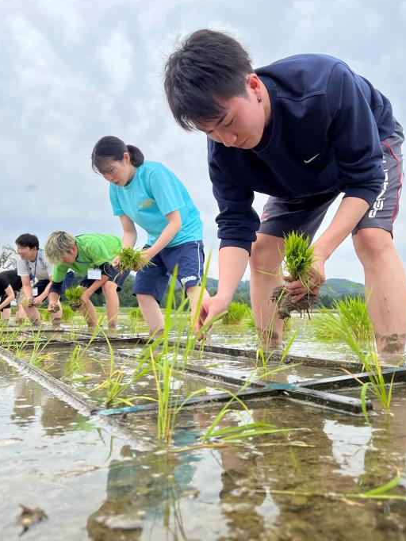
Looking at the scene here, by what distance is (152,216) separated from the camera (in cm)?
442

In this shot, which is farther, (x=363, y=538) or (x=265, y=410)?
(x=265, y=410)

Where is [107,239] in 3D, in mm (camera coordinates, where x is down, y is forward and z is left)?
(-389, 6457, 1216)

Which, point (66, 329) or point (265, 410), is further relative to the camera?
point (66, 329)

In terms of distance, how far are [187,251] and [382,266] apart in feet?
6.50

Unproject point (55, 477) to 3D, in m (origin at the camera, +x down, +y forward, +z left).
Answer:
(0.38, 0.94, 0.27)

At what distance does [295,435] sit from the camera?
120 centimetres

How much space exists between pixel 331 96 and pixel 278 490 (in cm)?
177

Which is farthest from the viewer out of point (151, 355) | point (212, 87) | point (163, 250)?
point (163, 250)

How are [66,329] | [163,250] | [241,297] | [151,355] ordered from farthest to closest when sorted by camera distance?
[241,297] > [66,329] > [163,250] > [151,355]

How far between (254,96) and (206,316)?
3.02 feet

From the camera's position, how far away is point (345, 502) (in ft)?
2.58

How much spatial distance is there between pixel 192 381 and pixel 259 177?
1139 millimetres

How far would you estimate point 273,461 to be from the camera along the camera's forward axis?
3.27ft

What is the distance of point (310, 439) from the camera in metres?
1.16

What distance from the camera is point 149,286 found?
4662 millimetres

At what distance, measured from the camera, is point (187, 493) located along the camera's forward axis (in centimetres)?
84

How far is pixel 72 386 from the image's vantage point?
191 centimetres

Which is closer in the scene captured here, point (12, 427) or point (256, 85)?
point (12, 427)

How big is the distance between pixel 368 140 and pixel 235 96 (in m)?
0.68

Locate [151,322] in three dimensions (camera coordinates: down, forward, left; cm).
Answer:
(51, 492, 51)

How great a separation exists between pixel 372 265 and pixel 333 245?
0.62 meters

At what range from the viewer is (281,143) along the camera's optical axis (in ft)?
7.67
